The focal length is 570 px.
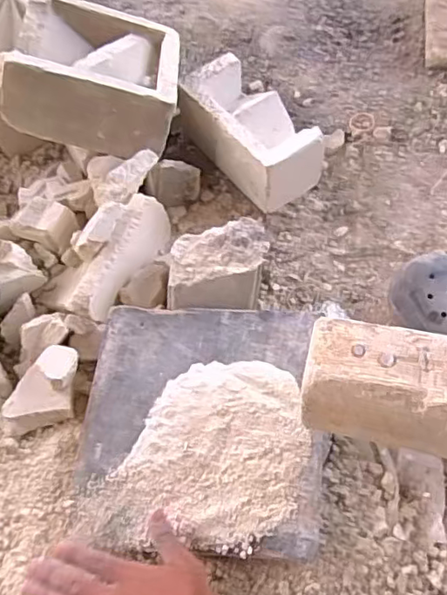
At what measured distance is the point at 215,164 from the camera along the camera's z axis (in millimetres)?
829

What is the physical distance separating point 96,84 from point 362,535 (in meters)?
0.578

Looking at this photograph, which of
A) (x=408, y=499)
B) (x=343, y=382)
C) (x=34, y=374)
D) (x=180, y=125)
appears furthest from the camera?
(x=180, y=125)

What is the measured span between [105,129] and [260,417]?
0.414 meters

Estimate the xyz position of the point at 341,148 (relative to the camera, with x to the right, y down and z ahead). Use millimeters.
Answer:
(171, -216, 809)

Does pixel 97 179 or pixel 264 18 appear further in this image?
pixel 264 18

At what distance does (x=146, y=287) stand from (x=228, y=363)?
0.510ft

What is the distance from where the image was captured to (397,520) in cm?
57.2

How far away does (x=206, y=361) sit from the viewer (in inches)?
24.24

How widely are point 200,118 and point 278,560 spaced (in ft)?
1.796

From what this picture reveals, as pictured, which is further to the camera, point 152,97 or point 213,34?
point 213,34

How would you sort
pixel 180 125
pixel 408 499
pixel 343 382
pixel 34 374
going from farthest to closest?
pixel 180 125 → pixel 34 374 → pixel 408 499 → pixel 343 382

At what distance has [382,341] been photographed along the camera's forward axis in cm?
33.3

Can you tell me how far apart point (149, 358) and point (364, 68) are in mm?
584

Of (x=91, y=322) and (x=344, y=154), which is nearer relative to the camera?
(x=91, y=322)

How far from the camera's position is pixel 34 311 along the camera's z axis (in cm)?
70.0

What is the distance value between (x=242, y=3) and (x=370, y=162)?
0.388m

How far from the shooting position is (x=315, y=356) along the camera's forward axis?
338 millimetres

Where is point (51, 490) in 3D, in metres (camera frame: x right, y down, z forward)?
(-0.167, 0.191, 0.588)

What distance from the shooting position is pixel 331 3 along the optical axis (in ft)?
3.236

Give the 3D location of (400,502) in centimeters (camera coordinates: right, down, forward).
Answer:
(18.4, 21.1, 58.0)

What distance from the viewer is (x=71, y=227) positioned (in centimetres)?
74.4

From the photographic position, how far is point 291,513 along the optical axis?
0.534 metres
